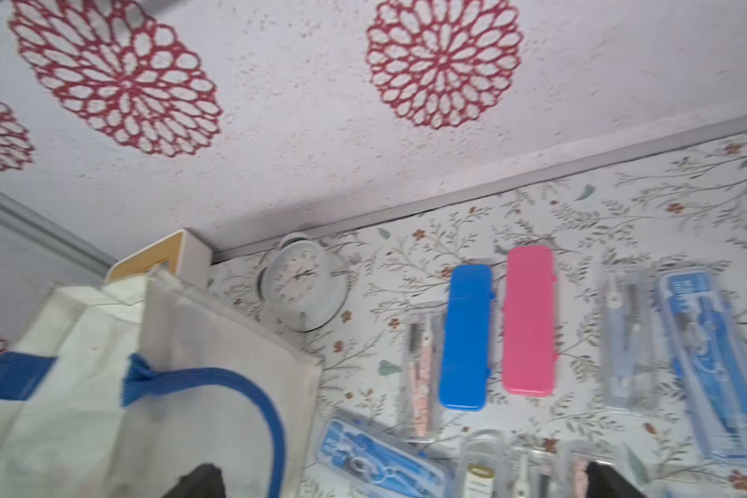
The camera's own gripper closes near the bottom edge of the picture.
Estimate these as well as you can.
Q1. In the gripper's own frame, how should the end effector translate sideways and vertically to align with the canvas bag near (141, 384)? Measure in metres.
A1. You'd move 0.187 metres left and 0.090 metres down.

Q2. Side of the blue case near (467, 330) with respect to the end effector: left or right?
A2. Hmm, right.

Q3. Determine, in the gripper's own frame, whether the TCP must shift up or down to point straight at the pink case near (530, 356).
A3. Move down.

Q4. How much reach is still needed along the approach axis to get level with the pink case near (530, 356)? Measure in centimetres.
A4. Approximately 24.8 centimetres.

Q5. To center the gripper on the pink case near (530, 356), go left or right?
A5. Right, I think.

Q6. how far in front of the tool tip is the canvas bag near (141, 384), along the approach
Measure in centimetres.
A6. Roughly 13.9 centimetres ahead of the tips.

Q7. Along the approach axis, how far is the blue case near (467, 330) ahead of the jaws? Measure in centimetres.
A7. Around 29.1 centimetres to go.

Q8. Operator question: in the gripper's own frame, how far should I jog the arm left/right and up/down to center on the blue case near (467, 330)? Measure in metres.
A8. The gripper should go 0.067 metres right and 0.150 metres down.

